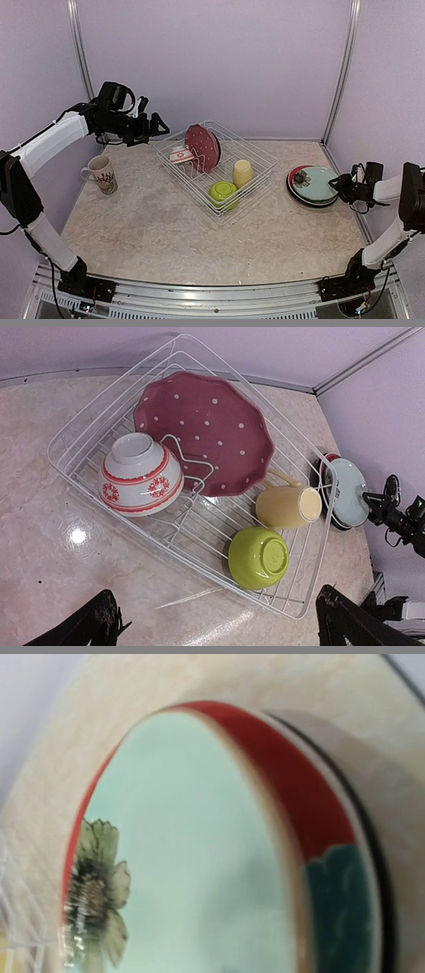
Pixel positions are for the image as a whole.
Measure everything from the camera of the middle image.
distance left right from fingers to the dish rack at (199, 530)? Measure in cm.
The left/right gap between the gripper fingers and the dish rack at (199, 530) measures 2.2 cm left.
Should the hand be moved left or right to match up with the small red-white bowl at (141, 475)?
With the gripper as reference, the small red-white bowl at (141, 475) sits to the left.
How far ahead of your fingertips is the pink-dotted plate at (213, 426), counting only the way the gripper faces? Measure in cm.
In the pointing direction, the distance still to close between the jaws and the pink-dotted plate at (213, 426) is 23.1 cm.
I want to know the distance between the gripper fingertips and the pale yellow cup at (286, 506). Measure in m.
From the end effector fingertips to the pale yellow cup at (286, 506) it is 0.292 m.
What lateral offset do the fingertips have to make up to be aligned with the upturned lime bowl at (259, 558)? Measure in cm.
Laterally, the upturned lime bowl at (259, 558) lies away from the gripper tips by 6.9 cm right.
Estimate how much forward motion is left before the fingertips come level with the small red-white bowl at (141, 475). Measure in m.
The forward distance from the fingertips along the gripper's pointing direction to the small red-white bowl at (141, 475) is 0.159 m.
